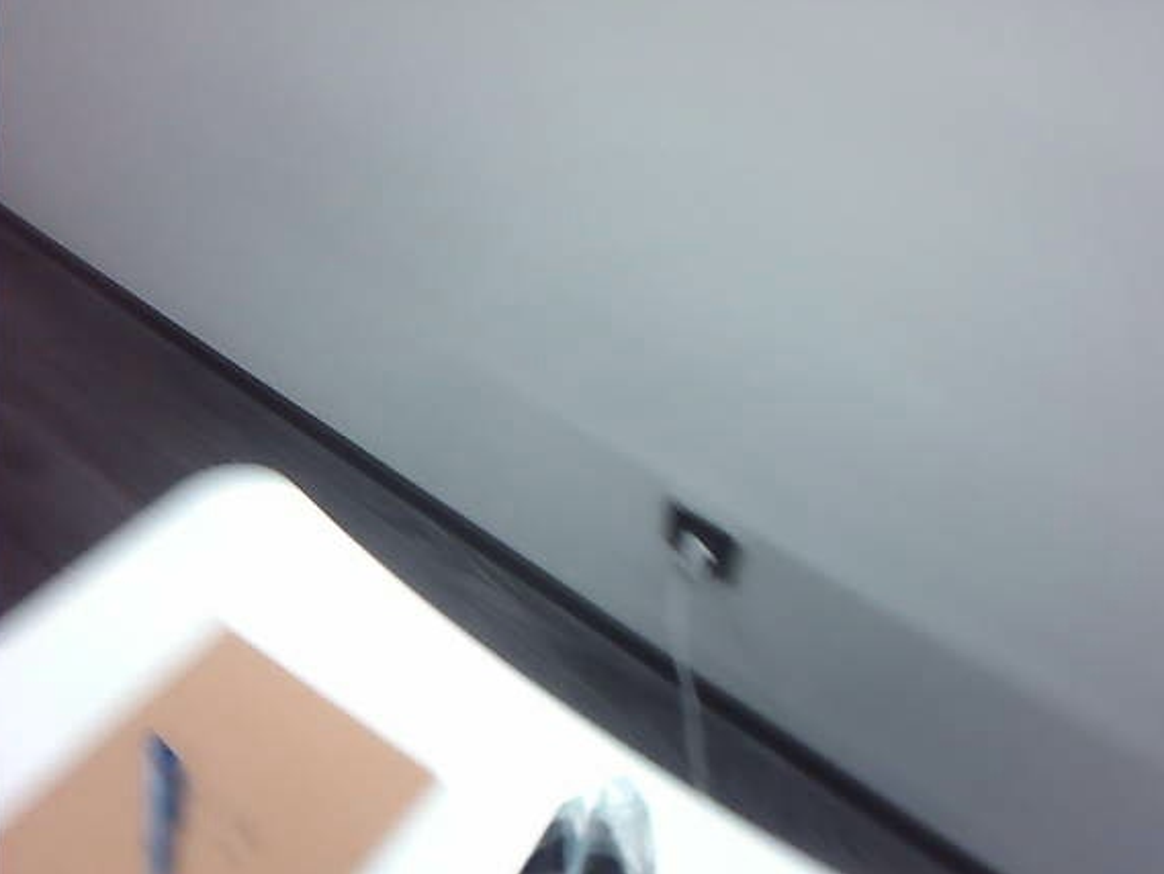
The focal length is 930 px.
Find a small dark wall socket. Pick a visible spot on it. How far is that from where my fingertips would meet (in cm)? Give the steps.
Where the fingertips would meet: pixel (569, 844), depth ≈ 9.6 cm
Small dark wall socket: pixel (682, 520), depth ≈ 103.0 cm
Ahead = object depth - fingertip depth = 103.0 - 9.6 = 93.4 cm
Right of the fingertips ≈ 3.8 cm
Down from the fingertips ≈ 0.6 cm
Distance = sqrt(ahead^2 + right^2 + down^2) = sqrt(93.4^2 + 3.8^2 + 0.6^2) = 93.5 cm
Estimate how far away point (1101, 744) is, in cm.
84.7
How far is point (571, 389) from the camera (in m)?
0.99
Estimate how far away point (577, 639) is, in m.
1.37
